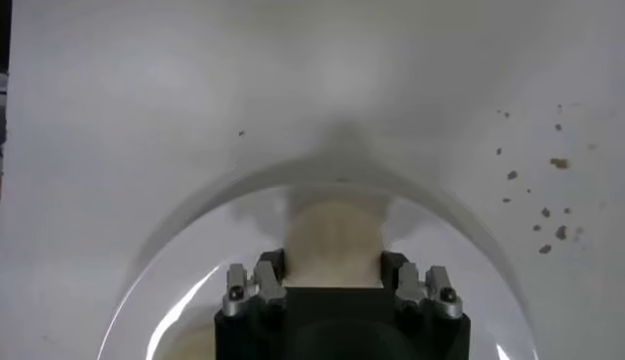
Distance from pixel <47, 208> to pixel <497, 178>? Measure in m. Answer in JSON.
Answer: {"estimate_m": 0.367}
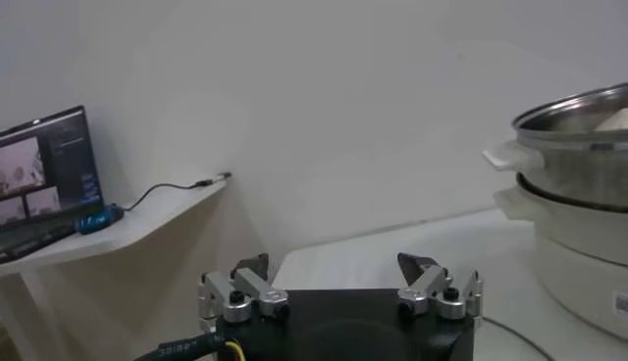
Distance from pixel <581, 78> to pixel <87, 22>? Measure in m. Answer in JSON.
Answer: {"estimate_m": 1.059}
